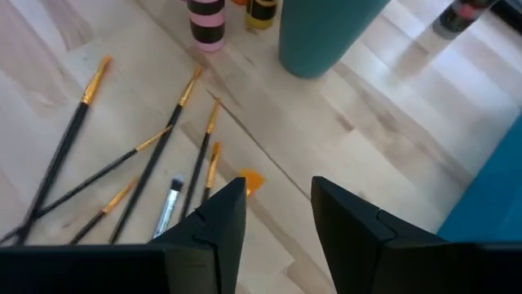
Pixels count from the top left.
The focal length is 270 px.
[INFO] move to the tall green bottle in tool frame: Right by 3.5 cm, up by 7.0 cm and forward by 11.3 cm
